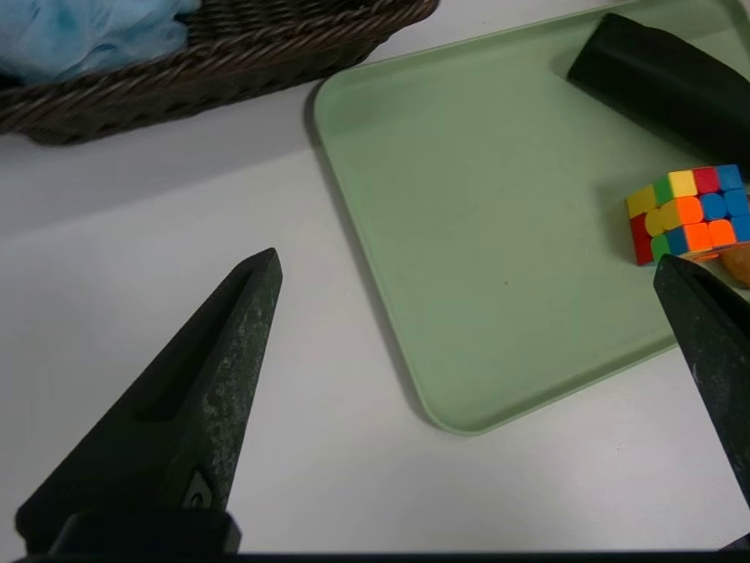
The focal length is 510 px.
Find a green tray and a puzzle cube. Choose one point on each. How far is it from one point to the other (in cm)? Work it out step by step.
Green tray: pixel (489, 165), depth ≈ 37.5 cm
Puzzle cube: pixel (687, 209), depth ≈ 33.0 cm
Gap in the image plane ≈ 13.1 cm
Depth gap = 37.5 - 33.0 = 4.5 cm
Straight-line distance = √(gap in the image plane² + depth gap²) = √(13.1² + 4.5²) = 13.9 cm
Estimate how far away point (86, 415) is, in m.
0.302
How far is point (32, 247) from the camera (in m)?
0.316
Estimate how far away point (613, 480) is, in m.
0.346
